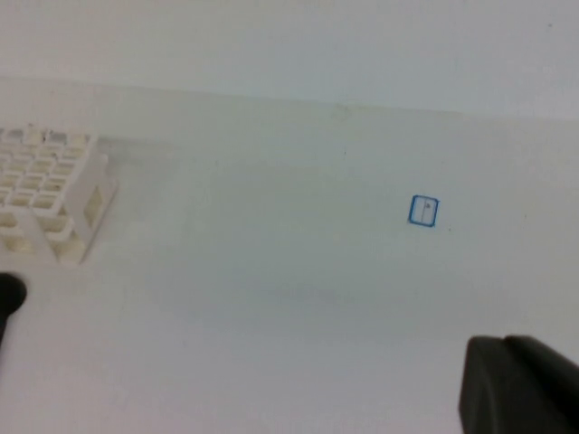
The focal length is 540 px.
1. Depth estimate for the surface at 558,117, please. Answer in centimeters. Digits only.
65.7
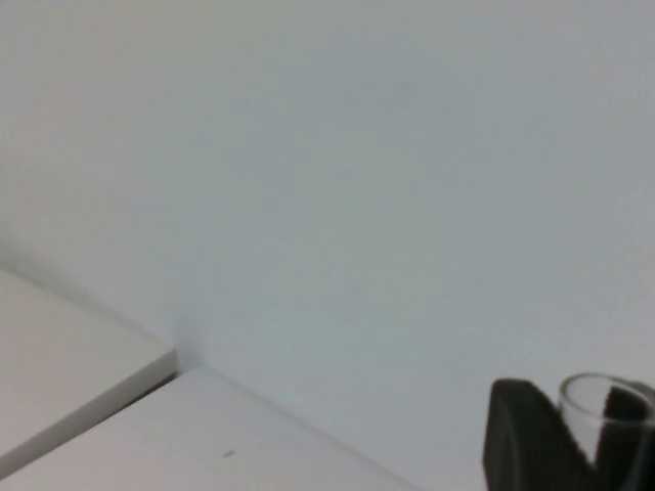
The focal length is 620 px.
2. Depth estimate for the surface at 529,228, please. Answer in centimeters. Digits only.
40.8
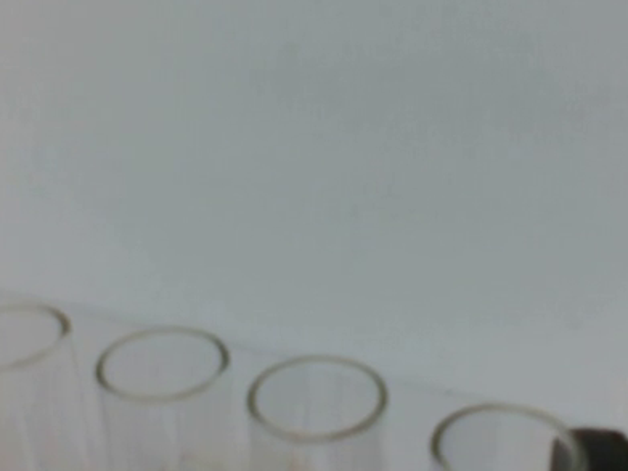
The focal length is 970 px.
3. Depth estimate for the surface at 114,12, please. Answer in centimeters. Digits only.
38.3
